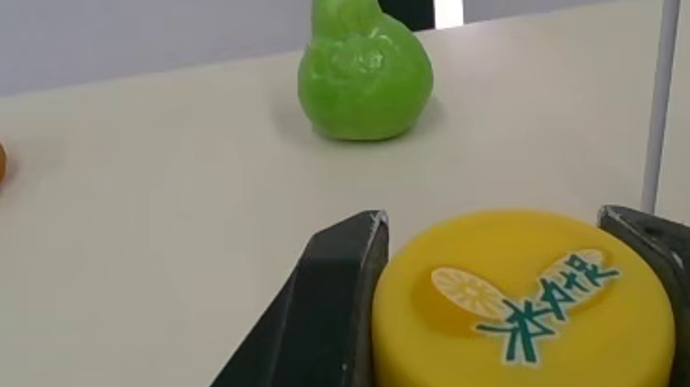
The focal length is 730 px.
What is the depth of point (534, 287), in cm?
7.5
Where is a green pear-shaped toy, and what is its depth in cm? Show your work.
Position in the image: (363, 69)
Opposite edges: (304, 58), (428, 58)
Apparent size = 428 − 304 = 124 px
True size ≈ 6.8 cm
Distance = focal length × true size ÷ apparent size = 730 × 6.8 ÷ 124 = 40.0 cm
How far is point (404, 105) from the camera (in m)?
0.396
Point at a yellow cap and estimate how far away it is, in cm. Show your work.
Position in the image: (525, 328)
Opposite edges: (376, 375), (668, 375)
Apparent size = 668 − 376 = 292 px
True size ≈ 2.7 cm
Distance = focal length × true size ÷ apparent size = 730 × 2.7 ÷ 292 = 6.8 cm
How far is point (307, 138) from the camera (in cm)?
41.2
